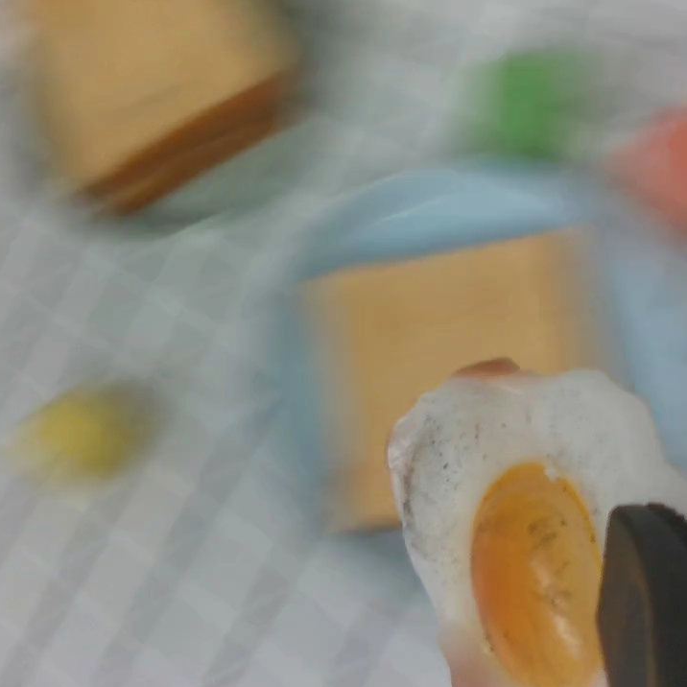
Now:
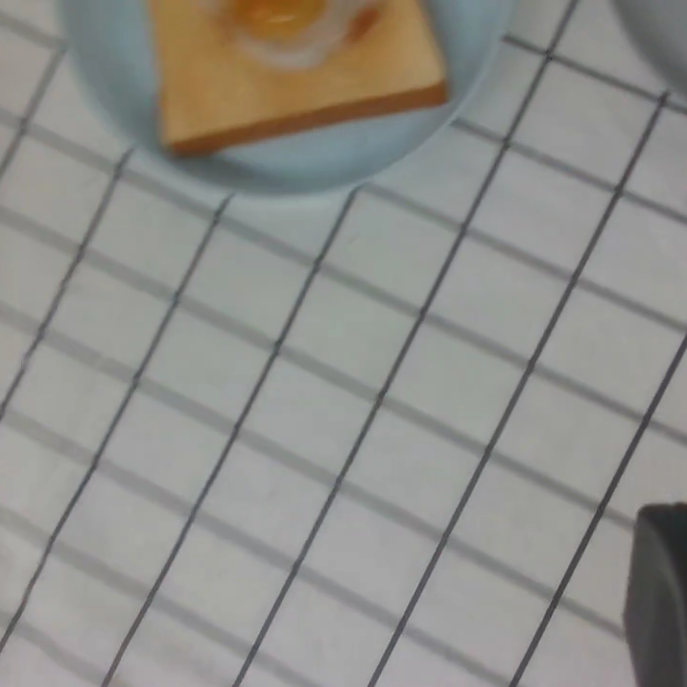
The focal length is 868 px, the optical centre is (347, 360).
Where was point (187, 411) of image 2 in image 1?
out of view
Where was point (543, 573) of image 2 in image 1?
out of view
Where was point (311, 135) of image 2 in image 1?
hidden
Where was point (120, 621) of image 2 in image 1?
out of view
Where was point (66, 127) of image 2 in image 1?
[256, 482]
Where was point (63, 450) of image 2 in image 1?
out of view
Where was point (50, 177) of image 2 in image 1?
[237, 528]
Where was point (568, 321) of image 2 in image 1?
out of view
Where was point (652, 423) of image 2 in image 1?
out of view
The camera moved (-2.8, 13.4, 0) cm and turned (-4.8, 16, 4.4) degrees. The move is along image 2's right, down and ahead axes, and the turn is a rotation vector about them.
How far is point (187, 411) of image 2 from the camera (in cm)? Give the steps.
In image 1: out of view, so can't triangulate
Depth ≈ 36.7 cm
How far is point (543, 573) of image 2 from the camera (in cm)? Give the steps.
In image 1: out of view, so can't triangulate
Depth ≈ 34.2 cm
